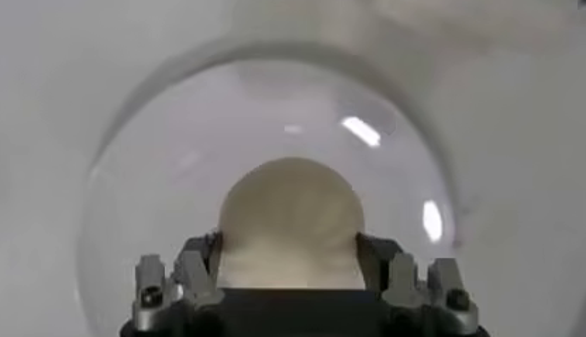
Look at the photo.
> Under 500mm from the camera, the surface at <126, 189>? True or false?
True.
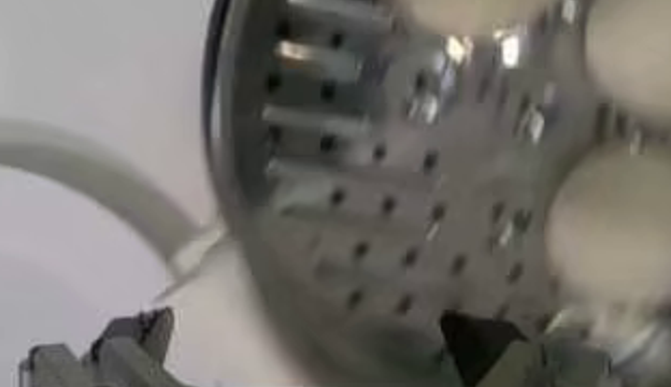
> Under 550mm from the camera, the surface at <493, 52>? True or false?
True.
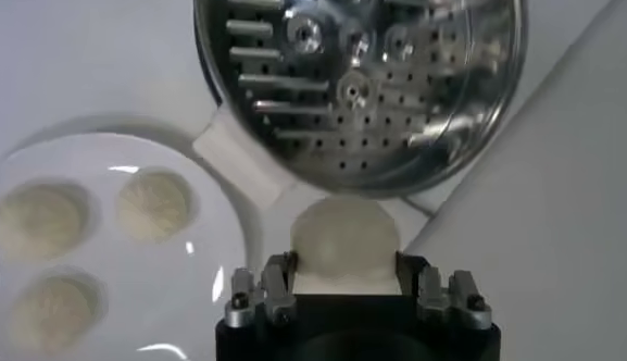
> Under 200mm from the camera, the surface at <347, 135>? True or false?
False.
